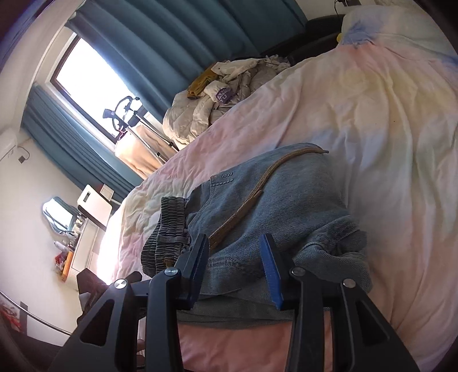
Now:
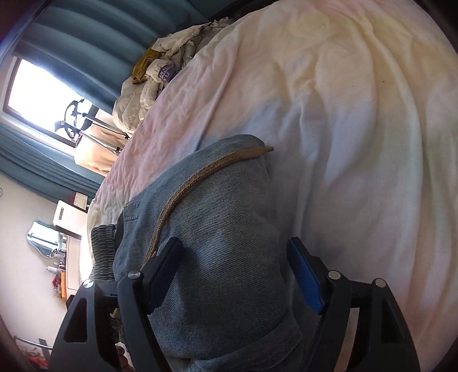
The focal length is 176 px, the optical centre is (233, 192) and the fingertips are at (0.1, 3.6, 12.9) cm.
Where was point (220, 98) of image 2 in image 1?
[290, 121]
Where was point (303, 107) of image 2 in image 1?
[346, 134]
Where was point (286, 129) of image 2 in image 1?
[336, 145]
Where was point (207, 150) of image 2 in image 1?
[290, 146]
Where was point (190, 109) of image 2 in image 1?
[265, 125]
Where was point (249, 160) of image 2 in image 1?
[318, 153]
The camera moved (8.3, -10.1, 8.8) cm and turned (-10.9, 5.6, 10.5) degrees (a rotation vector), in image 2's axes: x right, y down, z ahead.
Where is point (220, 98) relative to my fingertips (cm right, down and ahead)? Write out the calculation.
In image 1: (290, 121)
Lens distortion: too large to triangulate
Depth ≈ 26.1 cm
Right of the camera ≈ -2.1 cm
Down from the camera ≈ -15.5 cm
From the fingertips = (right, down, depth) − fingertips = (-2.1, -15.5, 26.1) − (0.1, 3.6, 12.9) = (-2.2, -19.1, 13.2) cm
Between the fingers? no
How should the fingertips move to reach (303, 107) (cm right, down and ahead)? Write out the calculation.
In image 1: (346, 134)
Lens distortion: too large to triangulate
Depth ≈ 17.6 cm
Right of the camera ≈ 8.2 cm
Down from the camera ≈ -9.9 cm
From the fingertips = (right, down, depth) − fingertips = (8.2, -9.9, 17.6) − (0.1, 3.6, 12.9) = (8.1, -13.5, 4.7) cm
Between the fingers? no
